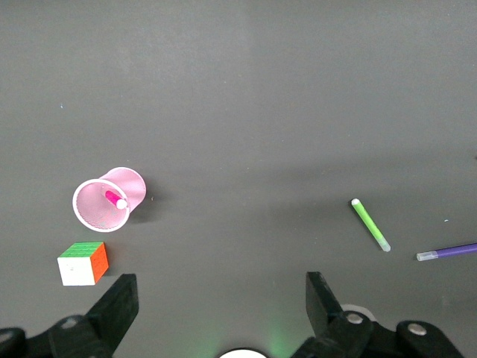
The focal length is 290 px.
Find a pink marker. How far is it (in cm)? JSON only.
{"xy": [115, 199], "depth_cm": 46.7}
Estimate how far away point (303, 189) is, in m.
0.55
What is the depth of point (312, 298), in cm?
13.5
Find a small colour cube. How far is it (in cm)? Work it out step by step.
Pixel: (83, 264)
Edge pixels: (82, 242), (84, 284)
Apparent span = √((84 - 82)² + (284 - 242)²) = 42 px
True span ≈ 8.2 cm
Distance from the camera = focal length · true span / apparent span = 290 · 8.2 / 42 = 56.6 cm
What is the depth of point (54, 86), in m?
0.49
